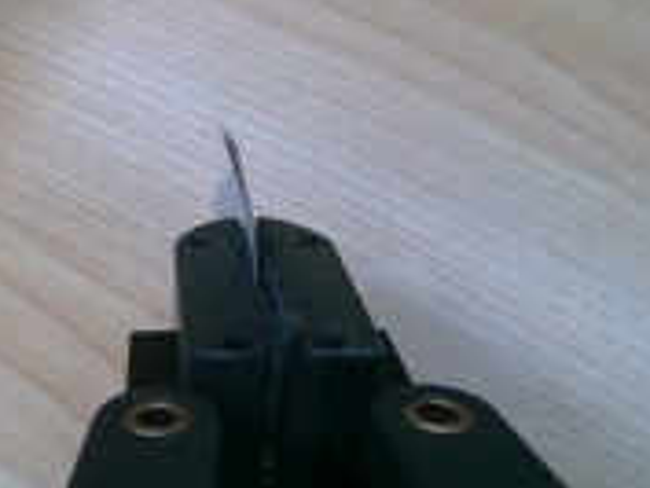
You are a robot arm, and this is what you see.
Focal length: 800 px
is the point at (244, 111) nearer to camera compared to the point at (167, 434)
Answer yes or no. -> No.
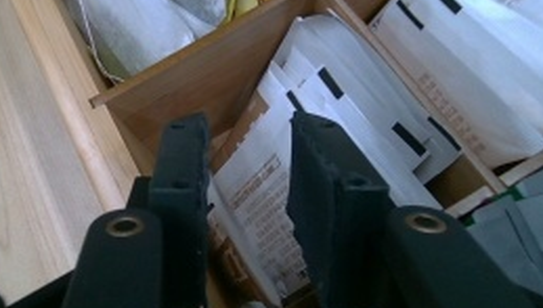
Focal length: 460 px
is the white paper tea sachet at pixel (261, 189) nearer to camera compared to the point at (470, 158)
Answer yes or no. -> No.
